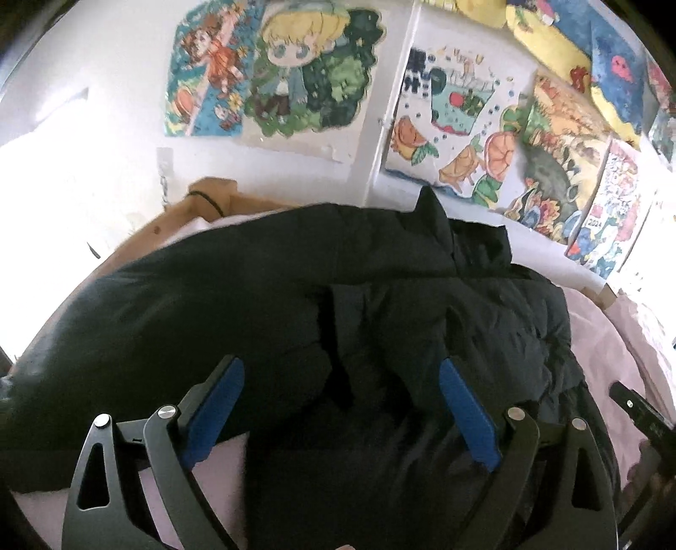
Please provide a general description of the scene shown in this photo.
A large black garment or cloth is spread over a light pink surface, apparently a bed with a wooden frame. Several colorful cartoon-style drawings are attached to the white wall behind it. Two dark gripper fingers with blue pads extend into the view from below.
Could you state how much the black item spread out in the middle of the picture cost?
The price of the black item cannot be determined from the photo.
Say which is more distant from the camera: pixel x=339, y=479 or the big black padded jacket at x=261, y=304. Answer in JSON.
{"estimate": "big black padded jacket at x=261, y=304"}
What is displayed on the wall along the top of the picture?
Colorful cartoon-style drawings
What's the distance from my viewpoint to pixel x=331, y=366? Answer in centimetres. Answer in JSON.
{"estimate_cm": 19.6}
